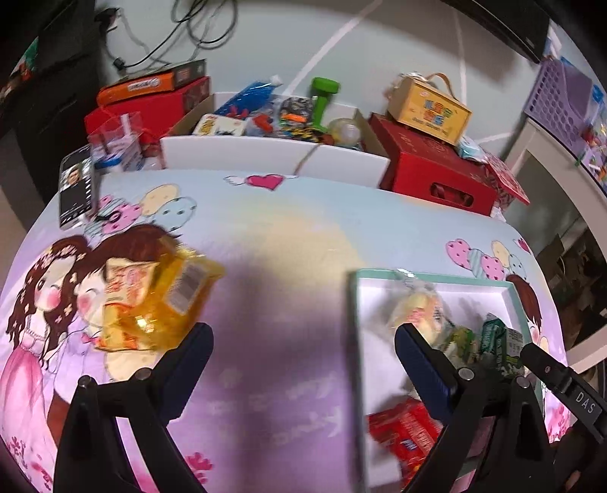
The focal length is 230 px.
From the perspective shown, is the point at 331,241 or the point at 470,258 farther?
the point at 470,258

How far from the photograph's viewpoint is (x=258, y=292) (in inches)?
8.96

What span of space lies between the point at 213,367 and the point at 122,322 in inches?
3.58

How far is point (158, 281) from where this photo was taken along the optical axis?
0.550 feet

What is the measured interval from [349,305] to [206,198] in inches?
8.99

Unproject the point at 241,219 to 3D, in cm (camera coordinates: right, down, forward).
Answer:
(-7.5, -5.1, 27.8)

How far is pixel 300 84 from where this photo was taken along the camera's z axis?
49.8 centimetres

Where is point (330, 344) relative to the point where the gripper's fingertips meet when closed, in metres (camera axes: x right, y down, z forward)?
(0.026, 0.043, 0.078)

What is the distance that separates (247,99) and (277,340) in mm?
550

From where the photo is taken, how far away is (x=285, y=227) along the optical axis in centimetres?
28.1

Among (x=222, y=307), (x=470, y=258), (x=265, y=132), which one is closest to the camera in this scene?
(x=222, y=307)

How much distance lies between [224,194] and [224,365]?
0.728 ft

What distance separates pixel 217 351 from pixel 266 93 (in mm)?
562

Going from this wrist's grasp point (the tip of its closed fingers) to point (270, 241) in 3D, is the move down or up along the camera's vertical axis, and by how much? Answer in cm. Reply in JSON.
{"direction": "up", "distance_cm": 5.7}

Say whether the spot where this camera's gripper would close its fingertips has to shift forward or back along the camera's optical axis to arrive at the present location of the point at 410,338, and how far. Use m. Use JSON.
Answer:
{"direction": "back", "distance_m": 0.038}

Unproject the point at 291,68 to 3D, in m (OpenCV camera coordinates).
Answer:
(-0.030, -0.509, 0.460)

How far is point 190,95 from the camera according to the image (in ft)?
1.263

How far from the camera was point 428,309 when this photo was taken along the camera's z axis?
7.30 inches

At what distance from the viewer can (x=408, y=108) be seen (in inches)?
17.70

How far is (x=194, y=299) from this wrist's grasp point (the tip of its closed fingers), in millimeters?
107

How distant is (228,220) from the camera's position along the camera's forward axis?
27.4 cm

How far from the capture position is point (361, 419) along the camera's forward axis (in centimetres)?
15.9

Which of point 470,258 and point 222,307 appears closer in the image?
point 222,307

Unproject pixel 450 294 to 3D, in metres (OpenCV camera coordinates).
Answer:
(0.196, 0.045, 0.262)

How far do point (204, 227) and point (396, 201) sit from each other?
30.0cm

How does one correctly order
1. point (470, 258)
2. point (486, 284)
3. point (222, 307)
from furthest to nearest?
1. point (470, 258)
2. point (486, 284)
3. point (222, 307)

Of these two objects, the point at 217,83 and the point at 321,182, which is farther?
the point at 217,83
